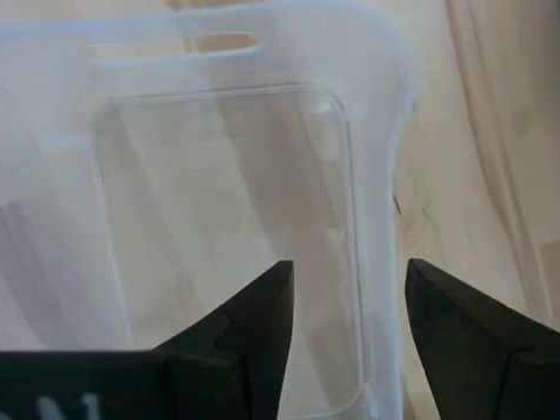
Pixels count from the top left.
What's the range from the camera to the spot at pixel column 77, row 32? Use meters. Its depth is about 0.177 meters.
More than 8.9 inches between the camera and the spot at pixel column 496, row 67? no
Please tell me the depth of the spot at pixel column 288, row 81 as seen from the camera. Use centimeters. About 17.6 centimeters.
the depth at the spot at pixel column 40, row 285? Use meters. Looks like 0.202 meters.
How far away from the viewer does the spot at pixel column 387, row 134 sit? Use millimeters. Looks like 177 millimeters.
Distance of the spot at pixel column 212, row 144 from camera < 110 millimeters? no
